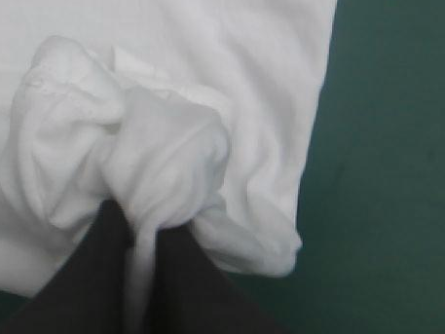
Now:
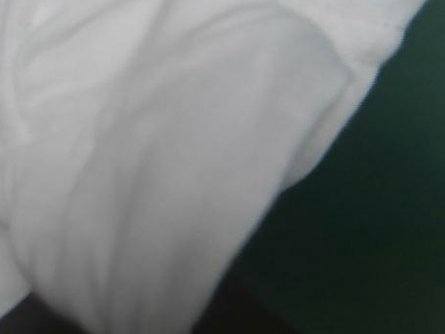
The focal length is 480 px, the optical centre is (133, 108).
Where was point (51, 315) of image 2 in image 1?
on the gripper
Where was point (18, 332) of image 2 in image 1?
on the gripper
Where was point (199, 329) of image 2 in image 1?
on the gripper
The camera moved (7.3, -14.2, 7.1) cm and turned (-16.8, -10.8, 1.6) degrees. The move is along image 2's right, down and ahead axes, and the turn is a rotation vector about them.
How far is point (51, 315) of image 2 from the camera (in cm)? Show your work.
In image 1: it moves with the camera, so can't triangulate
Estimated depth ≈ 7.1 cm
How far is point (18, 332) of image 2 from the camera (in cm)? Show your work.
In image 1: it moves with the camera, so can't triangulate
Estimated depth ≈ 6.6 cm
